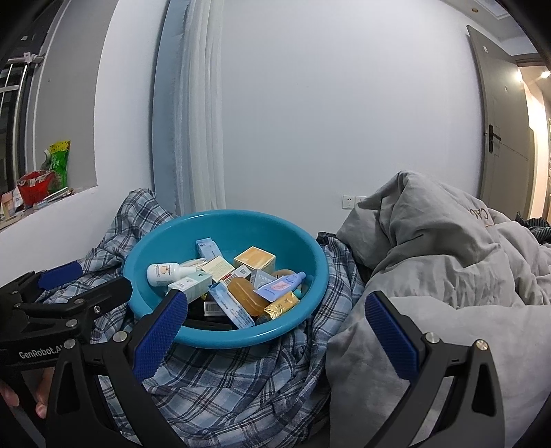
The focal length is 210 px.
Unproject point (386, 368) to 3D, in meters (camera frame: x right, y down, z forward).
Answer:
(0.080, 0.098, 0.111)

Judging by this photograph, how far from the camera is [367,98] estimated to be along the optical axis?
1052mm

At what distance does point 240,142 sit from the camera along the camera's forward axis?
1.274m

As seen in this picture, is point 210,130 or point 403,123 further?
point 403,123

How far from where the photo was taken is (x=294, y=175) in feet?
4.359

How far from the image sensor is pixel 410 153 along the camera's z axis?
3.761 ft

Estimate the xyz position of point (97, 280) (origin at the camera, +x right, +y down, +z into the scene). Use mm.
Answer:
(-330, 92, 282)

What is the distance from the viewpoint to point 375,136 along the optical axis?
1146 mm

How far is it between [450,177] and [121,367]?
1.815m

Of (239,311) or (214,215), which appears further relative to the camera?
(214,215)

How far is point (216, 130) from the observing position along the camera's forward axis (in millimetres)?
954

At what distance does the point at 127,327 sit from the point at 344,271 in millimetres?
410

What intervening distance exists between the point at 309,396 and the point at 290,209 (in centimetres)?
128.7

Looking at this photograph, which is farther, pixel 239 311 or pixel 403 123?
pixel 403 123

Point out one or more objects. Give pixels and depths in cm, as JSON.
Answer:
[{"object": "rumpled grey duvet", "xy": [448, 276], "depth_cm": 18.6}]

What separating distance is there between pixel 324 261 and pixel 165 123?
0.806 m

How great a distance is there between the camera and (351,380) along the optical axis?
0.133 meters

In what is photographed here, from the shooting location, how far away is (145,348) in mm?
60
